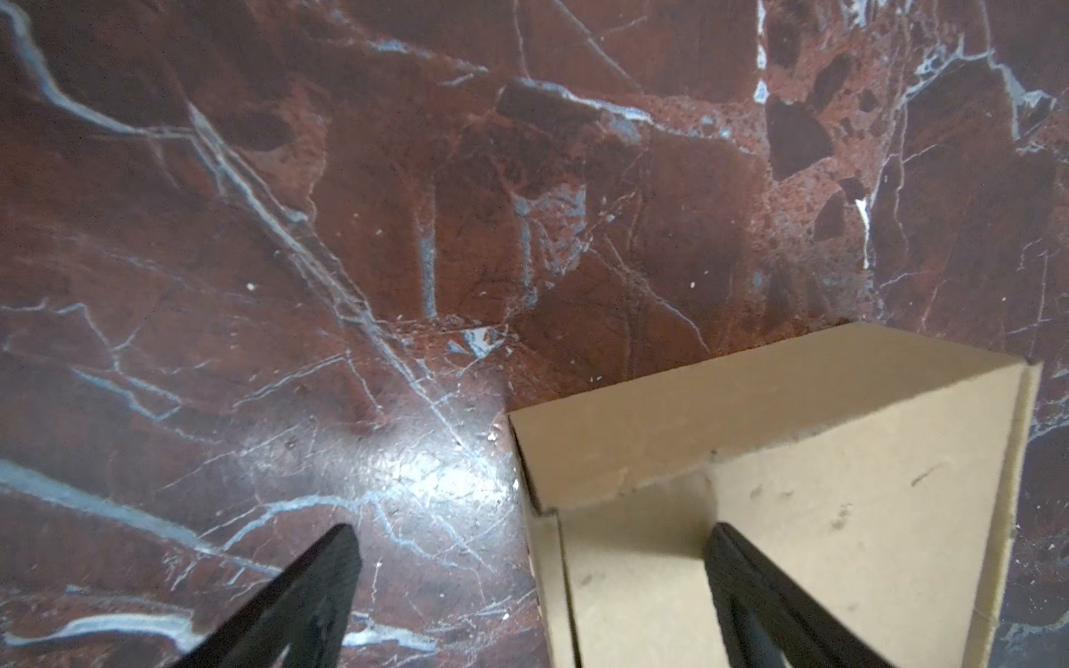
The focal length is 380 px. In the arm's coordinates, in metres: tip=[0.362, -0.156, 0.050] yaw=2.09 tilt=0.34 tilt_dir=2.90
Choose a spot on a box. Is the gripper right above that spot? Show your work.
Box: at (867, 521)
Where the gripper would land: (501, 458)
Offset right in the image ≈ 0.097 m
Offset up in the image ≈ -0.002 m
Image right, in the arm's axes = (cos(yaw), sin(yaw)) = (cos(2.09), sin(2.09)) = (-0.496, 0.868)
Image up, in the arm's axes = (-sin(yaw), cos(yaw)) = (-0.868, -0.496)
Move = offset right · image right + offset up · image up = 0.097 · (-0.496, 0.868) + (-0.002) · (-0.868, -0.496) = (-0.046, 0.085) m
Goal = tip + move = (0.362, -0.156) + (-0.046, 0.085) = (0.316, -0.071) m
Length of the move = √((-0.046)² + 0.085²) = 0.097 m
Lined up (within 0.02 m)? 0.097 ≥ 0.02, so no
